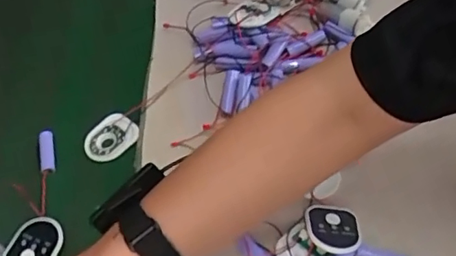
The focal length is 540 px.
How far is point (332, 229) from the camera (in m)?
0.483
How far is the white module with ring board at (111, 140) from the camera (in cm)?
58.8
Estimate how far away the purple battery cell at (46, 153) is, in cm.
57.9
